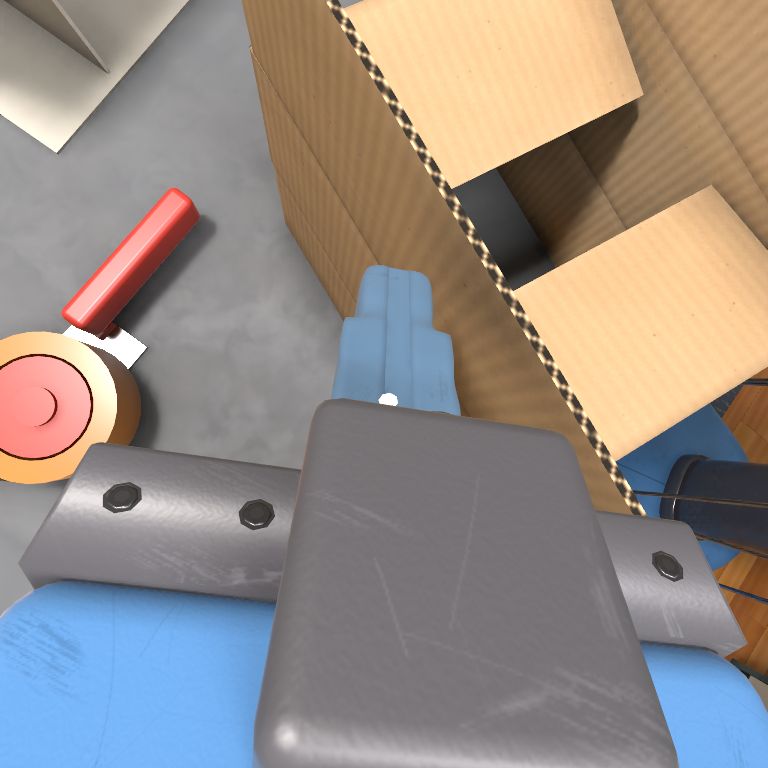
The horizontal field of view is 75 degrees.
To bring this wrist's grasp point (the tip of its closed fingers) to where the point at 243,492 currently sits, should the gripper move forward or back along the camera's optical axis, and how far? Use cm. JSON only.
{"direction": "back", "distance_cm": 8.6}

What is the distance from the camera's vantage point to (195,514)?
0.066m

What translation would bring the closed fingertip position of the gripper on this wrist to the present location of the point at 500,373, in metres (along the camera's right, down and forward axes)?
(0.038, 0.021, 0.013)

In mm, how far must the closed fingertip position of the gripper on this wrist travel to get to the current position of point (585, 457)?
74

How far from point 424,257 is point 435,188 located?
3.8cm

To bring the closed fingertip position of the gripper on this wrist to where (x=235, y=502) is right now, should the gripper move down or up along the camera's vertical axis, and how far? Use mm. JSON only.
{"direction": "down", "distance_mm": 41}

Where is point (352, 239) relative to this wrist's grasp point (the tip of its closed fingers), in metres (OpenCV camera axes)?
(-0.018, -0.050, 0.099)

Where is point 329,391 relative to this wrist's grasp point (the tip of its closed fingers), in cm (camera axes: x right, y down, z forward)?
(-4.9, 3.1, 27.5)

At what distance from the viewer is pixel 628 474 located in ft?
3.536

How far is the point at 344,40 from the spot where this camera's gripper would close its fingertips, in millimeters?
76

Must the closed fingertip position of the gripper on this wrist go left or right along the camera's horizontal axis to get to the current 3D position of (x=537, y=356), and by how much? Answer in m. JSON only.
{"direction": "right", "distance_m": 0.041}

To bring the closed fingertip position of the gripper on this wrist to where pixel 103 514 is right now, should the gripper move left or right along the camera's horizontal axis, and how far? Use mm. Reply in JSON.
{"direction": "left", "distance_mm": 38}

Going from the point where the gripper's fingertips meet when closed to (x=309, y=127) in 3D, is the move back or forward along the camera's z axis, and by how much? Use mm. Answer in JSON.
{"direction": "forward", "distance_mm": 62}

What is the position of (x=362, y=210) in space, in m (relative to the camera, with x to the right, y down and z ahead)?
(-0.009, -0.075, 0.213)

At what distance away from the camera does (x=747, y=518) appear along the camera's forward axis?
0.870m

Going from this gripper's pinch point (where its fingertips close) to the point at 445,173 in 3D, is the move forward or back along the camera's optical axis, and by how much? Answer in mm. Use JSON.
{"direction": "forward", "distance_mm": 113}

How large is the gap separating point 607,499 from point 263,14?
0.707 ft

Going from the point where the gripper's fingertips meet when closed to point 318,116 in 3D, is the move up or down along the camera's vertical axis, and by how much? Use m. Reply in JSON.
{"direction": "up", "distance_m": 0.083}

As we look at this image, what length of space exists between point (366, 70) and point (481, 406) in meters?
0.129

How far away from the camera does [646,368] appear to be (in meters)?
0.259
